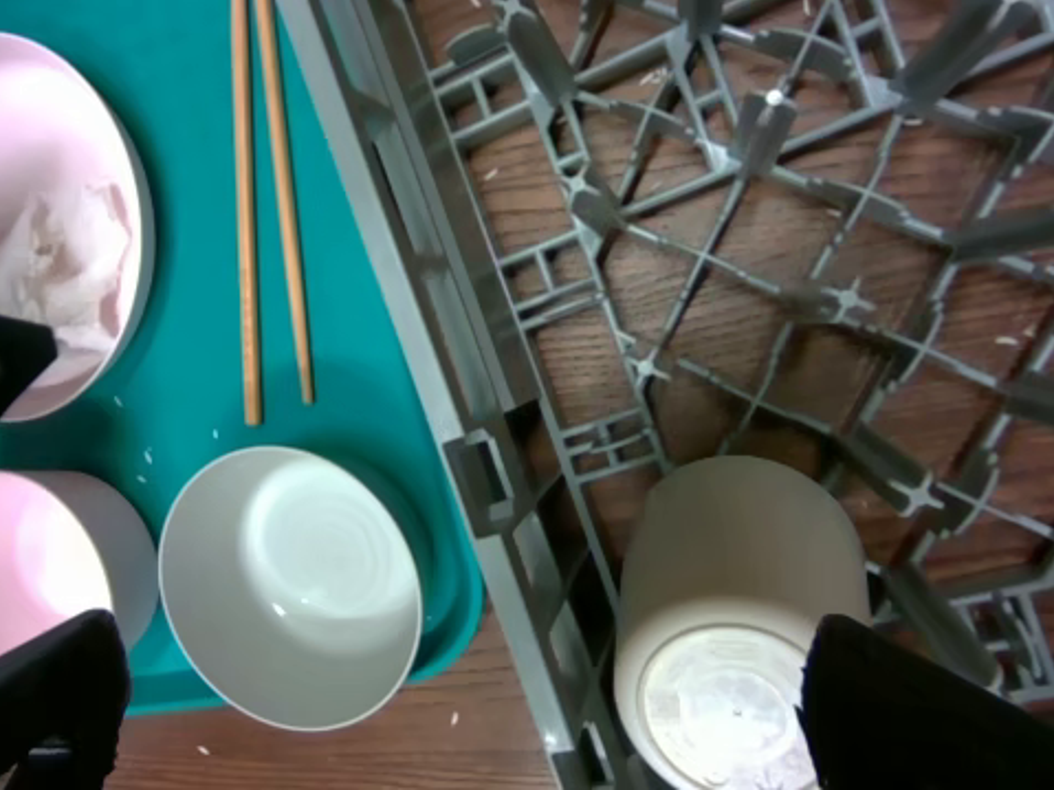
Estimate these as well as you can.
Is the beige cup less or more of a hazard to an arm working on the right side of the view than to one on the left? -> more
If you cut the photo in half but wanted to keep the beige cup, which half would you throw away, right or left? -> left
